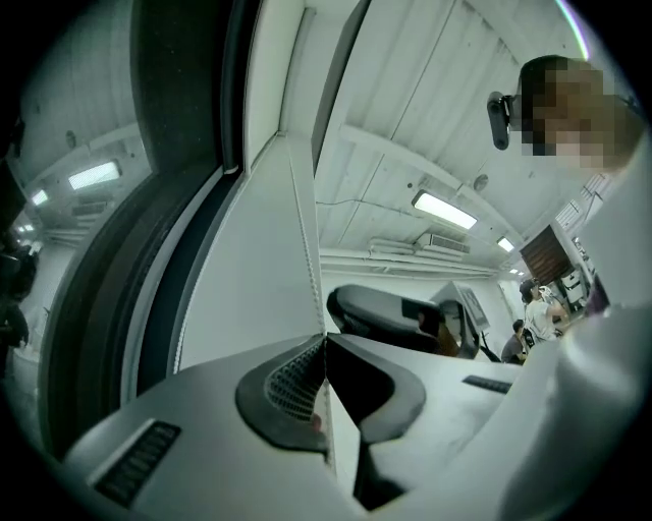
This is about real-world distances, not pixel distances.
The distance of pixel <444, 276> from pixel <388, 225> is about 2.13 m.
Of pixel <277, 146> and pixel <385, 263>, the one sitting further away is pixel <385, 263>.
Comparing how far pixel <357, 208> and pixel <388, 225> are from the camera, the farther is pixel <388, 225>.
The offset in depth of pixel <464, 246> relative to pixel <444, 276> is -0.51 m.
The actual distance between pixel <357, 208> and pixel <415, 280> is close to 1.94 m.
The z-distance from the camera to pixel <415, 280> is 2.70 m.
